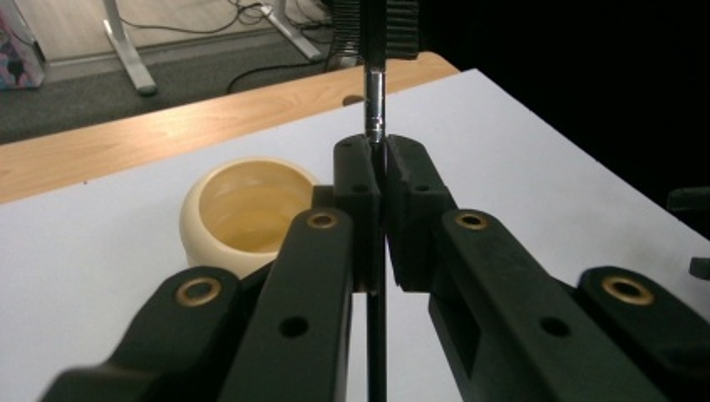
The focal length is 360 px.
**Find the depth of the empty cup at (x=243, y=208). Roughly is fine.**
29 cm.

